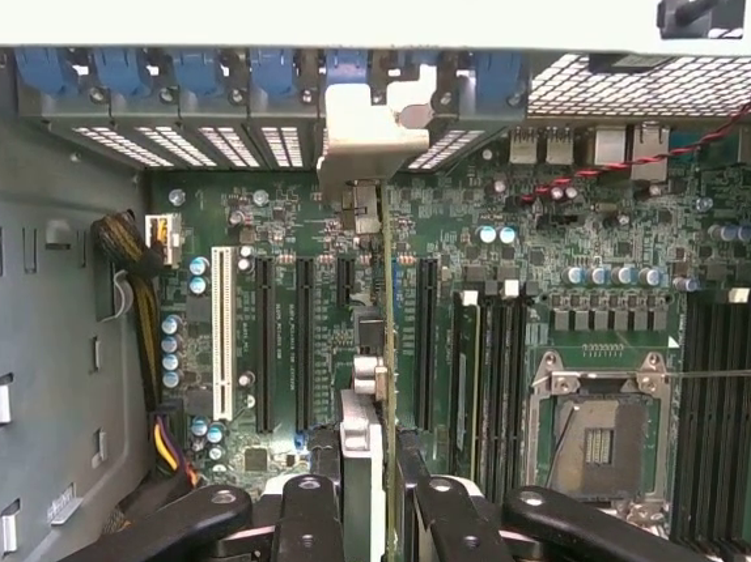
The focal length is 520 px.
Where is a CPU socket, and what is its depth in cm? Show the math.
Pixel: (602, 441)
Edge pixels: (529, 425), (668, 427)
Span in pixels = √((668 - 529)² + (427 - 425)²) = 139 px
Real span ≈ 7.6 cm
Distance = focal length · real span / span in pixels = 520 · 7.6 / 139 = 28.4 cm
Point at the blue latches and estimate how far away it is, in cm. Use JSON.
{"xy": [209, 72], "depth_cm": 13.6}
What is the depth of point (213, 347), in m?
0.249
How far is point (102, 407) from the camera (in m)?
0.214
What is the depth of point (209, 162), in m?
0.234
